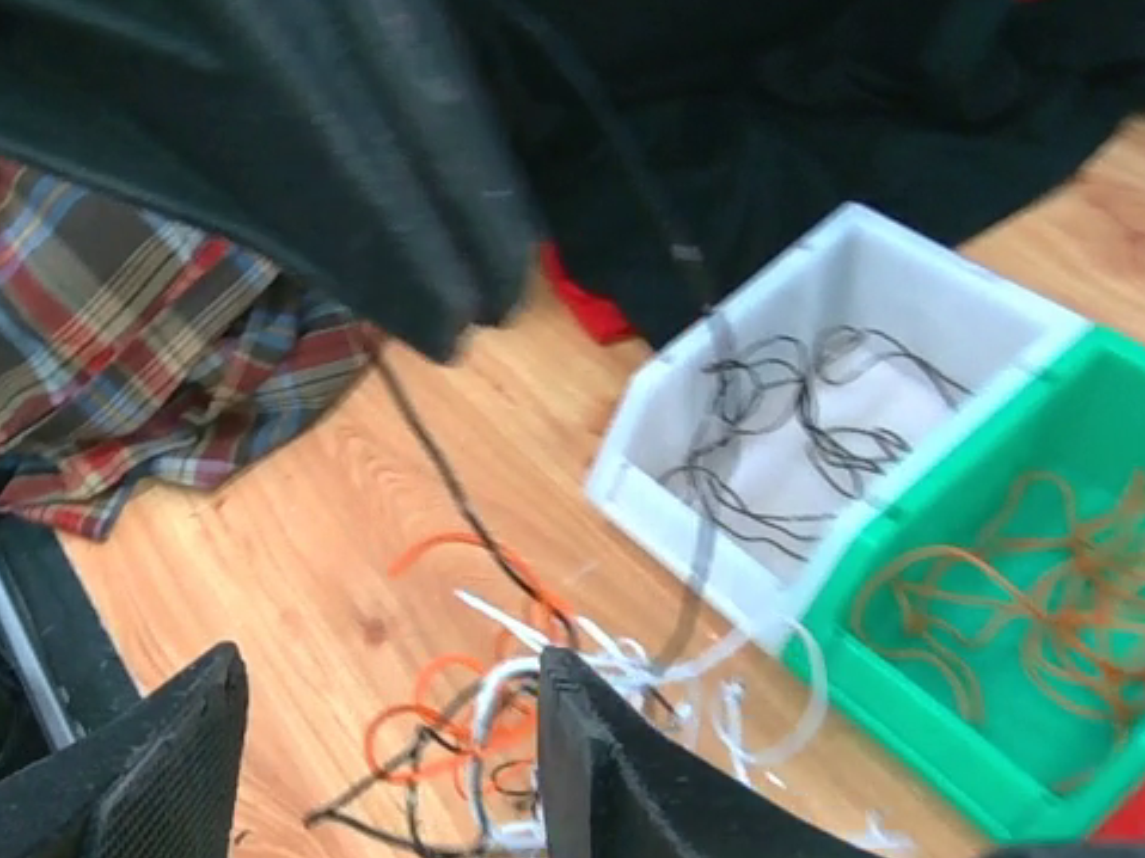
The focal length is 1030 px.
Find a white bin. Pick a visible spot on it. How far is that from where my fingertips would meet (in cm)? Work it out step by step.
Where the fingertips would meet: pixel (393, 672), depth ~ 14.9 cm
White bin: pixel (864, 280), depth ~ 49.0 cm
Forward = object depth - fingertip depth = 49.0 - 14.9 = 34.1 cm
Right of the fingertips ~ 21.1 cm
Down from the fingertips ~ -14.2 cm
Distance = sqrt(forward**2 + right**2 + down**2) = sqrt(34.1**2 + 21.1**2 + (-14.2)**2) = 42.5 cm
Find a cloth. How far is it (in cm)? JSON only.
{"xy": [125, 357], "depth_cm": 55.9}
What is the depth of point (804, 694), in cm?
44.1
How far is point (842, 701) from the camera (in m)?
0.401
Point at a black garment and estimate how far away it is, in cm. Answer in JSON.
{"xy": [821, 87], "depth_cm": 59.8}
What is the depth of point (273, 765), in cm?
48.4
